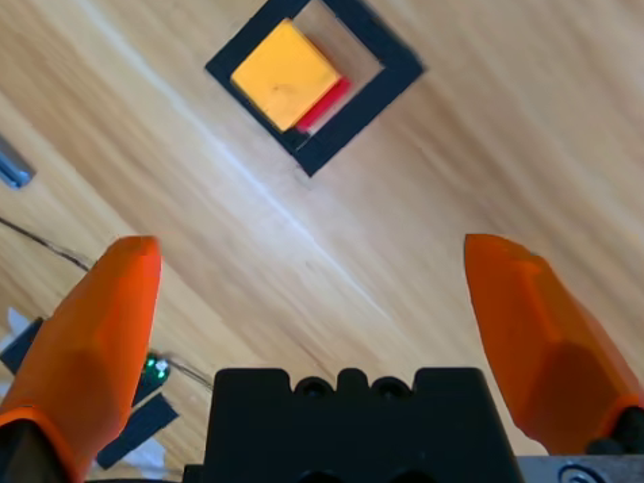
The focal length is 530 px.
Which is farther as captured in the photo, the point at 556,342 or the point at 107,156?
the point at 107,156

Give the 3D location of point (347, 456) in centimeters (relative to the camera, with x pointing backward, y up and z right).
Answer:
(-7.1, -2.8, 0.3)

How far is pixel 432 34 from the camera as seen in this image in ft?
1.077

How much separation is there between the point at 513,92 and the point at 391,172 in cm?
8.9

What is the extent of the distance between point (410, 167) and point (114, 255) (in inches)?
10.17

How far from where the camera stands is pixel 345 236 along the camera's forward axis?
36.6 centimetres

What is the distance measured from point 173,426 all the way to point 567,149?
348 mm

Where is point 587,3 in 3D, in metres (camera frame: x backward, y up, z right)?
(-0.317, 0.142, 0.158)

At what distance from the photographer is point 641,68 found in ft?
1.065

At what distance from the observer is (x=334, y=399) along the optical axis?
3.12 inches

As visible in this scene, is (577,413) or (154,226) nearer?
(577,413)

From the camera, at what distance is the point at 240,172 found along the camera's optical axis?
360mm

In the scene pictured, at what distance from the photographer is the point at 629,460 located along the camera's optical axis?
0.260 ft

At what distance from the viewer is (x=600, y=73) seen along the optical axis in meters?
0.327

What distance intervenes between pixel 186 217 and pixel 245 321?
0.087m

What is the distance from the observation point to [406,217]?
14.15 inches

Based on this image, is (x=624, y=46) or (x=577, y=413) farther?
(x=624, y=46)

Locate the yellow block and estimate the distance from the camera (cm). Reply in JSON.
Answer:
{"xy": [283, 77], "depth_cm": 26.5}

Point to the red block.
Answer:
[326,103]
